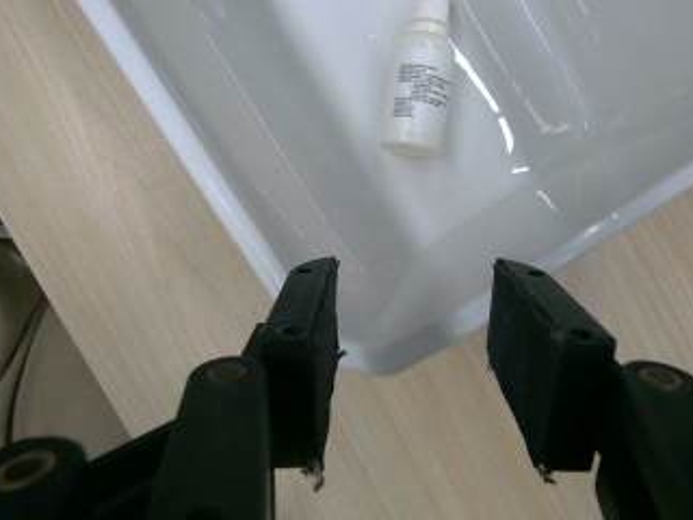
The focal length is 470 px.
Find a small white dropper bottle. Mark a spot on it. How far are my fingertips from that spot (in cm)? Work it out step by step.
Where the fingertips would meet: at (404, 287), depth ≈ 11.2 cm
Small white dropper bottle: at (414, 102), depth ≈ 22.3 cm
Forward = object depth - fingertip depth = 22.3 - 11.2 = 11.1 cm
Right of the fingertips ≈ 1.4 cm
Down from the fingertips ≈ -8.1 cm
Distance = sqrt(forward^2 + right^2 + down^2) = sqrt(11.1^2 + 1.4^2 + (-8.1)^2) = 13.8 cm
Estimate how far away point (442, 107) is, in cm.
22.7
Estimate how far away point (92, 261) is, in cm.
25.0
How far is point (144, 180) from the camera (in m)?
0.247
